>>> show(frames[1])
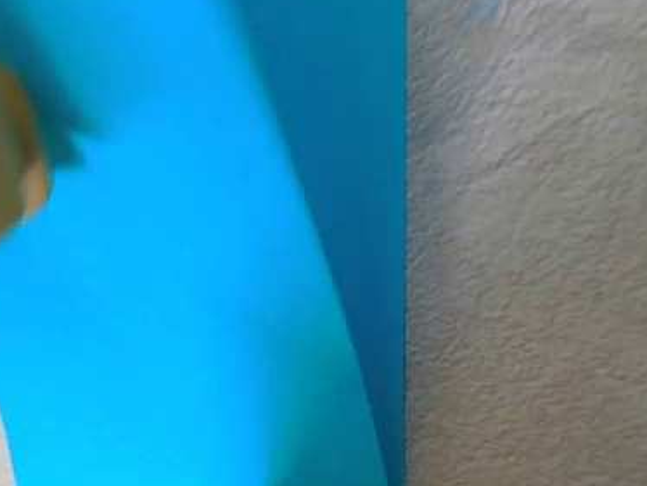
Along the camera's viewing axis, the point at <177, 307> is 86 mm out.
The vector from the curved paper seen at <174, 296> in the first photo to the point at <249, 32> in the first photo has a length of 36 mm.
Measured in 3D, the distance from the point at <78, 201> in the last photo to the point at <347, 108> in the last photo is 49 mm.
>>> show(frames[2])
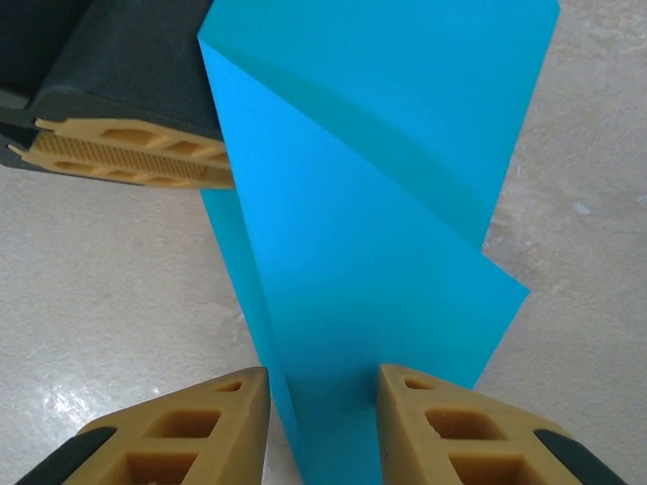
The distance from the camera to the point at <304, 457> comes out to 102 mm.
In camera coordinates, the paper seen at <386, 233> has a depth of 91 mm.
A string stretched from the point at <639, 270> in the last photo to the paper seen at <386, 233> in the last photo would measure 88 mm.
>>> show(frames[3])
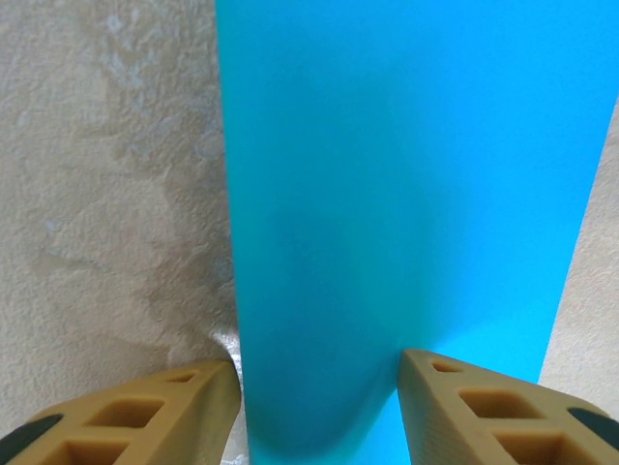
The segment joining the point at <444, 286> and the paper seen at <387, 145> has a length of 38 mm.
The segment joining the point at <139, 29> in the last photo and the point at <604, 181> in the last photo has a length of 108 mm.
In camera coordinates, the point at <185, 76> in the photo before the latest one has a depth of 66 mm.
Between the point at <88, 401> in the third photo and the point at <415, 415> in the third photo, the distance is 66 mm.
